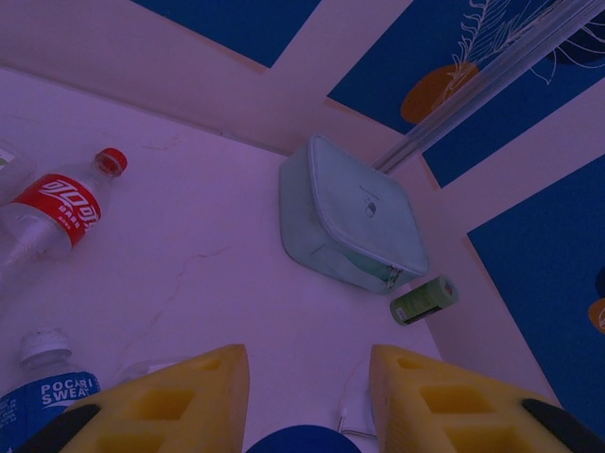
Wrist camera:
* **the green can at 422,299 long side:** 11.6 cm
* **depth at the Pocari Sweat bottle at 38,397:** 24.4 cm
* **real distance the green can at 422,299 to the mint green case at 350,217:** 18.8 cm
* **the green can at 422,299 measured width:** 4.9 cm
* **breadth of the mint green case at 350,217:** 29.1 cm
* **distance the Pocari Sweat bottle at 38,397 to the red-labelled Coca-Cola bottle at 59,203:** 15.5 cm
